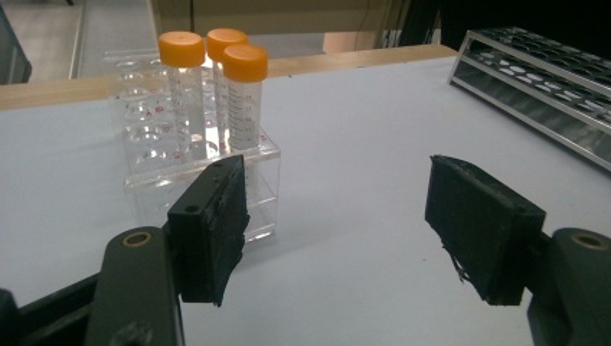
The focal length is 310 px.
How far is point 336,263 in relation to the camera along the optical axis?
0.677 ft

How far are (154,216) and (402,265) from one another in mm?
160

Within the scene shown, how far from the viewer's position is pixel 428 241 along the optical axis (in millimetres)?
229

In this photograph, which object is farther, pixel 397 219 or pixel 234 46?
pixel 397 219

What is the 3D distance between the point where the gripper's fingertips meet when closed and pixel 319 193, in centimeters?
14.2

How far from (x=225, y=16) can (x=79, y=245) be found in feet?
4.628

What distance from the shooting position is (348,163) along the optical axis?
286 mm

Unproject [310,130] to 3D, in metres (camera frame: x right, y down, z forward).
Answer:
(0.005, -0.043, 0.318)

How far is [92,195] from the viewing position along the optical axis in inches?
8.92

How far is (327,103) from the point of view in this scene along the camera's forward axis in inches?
14.34

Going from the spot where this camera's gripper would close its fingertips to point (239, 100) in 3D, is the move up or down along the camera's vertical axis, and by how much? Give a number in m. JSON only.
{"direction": "up", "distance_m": 0.038}

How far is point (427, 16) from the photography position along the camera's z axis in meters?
1.366

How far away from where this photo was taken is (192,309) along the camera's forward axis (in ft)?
0.572

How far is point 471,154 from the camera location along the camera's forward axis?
31.9 centimetres

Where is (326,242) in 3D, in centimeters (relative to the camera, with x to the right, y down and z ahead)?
(1.5, 4.9, 21.8)

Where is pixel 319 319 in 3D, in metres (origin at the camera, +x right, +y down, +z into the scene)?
(0.008, 0.083, 0.178)

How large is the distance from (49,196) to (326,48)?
2.275 metres

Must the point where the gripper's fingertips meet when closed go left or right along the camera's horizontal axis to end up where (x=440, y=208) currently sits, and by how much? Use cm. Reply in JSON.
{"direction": "right", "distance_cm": 3.2}

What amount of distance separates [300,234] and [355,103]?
206 millimetres

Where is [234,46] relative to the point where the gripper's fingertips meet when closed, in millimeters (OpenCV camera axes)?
(-44, -62, 37)

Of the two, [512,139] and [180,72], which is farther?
[512,139]

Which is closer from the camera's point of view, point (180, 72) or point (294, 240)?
point (180, 72)

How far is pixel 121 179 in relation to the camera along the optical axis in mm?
241

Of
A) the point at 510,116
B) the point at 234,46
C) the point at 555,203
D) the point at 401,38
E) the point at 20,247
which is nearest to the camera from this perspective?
the point at 234,46

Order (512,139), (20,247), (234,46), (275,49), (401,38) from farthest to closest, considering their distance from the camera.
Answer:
(275,49), (401,38), (512,139), (20,247), (234,46)

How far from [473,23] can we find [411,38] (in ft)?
0.880

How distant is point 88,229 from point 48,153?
0.327 ft
